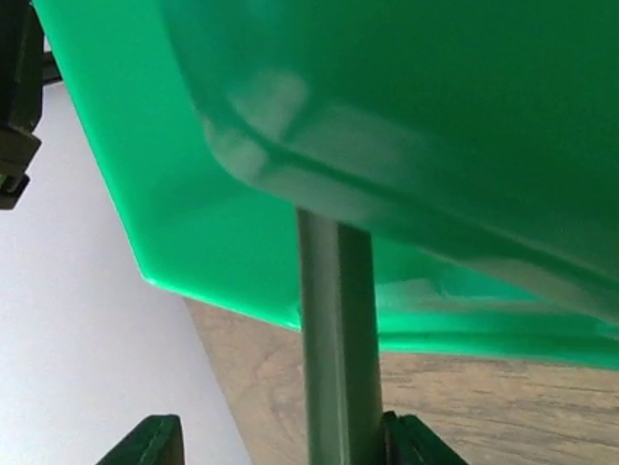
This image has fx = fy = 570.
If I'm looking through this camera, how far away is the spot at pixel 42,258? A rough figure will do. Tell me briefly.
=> About 0.64 m from the camera.
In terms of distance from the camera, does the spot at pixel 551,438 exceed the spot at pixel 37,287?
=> No.
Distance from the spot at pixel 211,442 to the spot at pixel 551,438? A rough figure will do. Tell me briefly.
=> Just about 0.58 m.
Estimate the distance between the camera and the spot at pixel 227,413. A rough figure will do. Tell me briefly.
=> Somewhere near 0.68 m.
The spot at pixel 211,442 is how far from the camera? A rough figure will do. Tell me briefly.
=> I'd estimate 0.67 m.
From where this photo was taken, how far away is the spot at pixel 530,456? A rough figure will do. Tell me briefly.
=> The depth is 0.16 m.
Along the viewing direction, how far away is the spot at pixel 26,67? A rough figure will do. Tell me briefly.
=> Estimated at 0.16 m.
